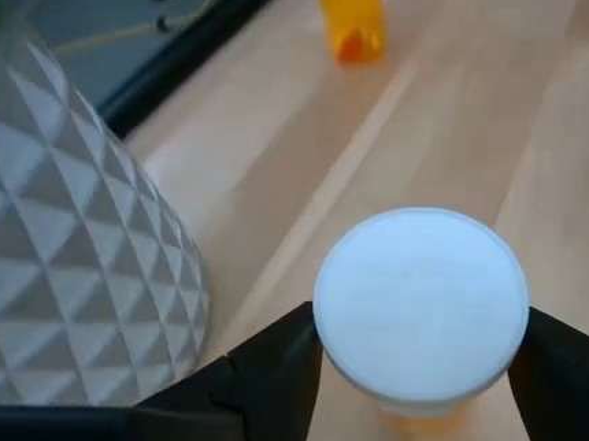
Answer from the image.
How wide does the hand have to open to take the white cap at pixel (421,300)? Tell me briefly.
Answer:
1.8in wide.
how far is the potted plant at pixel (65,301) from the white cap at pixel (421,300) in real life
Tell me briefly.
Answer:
My estimate is 4.0in.
